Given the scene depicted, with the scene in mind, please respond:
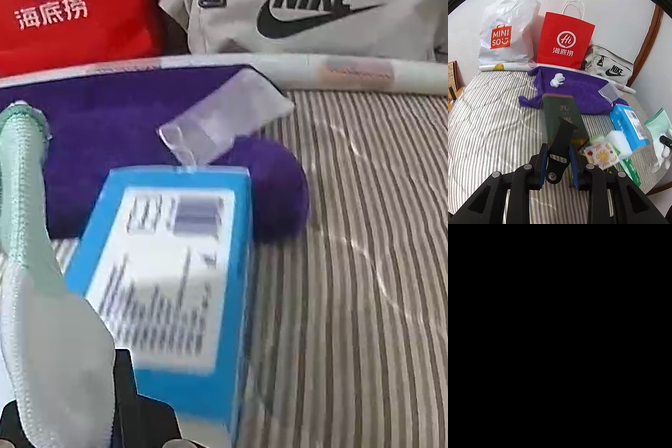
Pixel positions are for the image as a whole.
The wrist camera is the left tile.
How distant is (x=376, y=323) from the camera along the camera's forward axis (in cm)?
26.2

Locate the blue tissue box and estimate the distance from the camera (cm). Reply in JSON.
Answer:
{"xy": [168, 276], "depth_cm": 21.3}

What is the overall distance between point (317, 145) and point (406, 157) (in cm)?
8.3

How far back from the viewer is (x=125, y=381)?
10.0 centimetres

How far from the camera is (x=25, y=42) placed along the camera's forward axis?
514 millimetres

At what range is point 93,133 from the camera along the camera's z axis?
423 mm

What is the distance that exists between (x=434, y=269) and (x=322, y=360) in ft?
0.36

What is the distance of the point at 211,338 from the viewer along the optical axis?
18.7 cm

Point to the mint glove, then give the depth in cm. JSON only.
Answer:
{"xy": [36, 276], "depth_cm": 8.9}

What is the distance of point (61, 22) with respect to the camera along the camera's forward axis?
49.7 centimetres

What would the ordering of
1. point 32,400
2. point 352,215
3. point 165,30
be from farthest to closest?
1. point 165,30
2. point 352,215
3. point 32,400

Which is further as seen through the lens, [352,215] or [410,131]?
[410,131]

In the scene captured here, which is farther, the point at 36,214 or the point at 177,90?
the point at 177,90

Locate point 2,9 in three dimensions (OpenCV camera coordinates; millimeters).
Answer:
(-261, -279, 481)

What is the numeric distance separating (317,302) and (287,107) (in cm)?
15.8

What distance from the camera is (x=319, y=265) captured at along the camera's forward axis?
0.971 feet

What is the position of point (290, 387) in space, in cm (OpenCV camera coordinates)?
(4.0, 8.5, 23.3)

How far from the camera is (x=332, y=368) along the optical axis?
0.792 ft

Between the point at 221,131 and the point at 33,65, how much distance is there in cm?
32.5
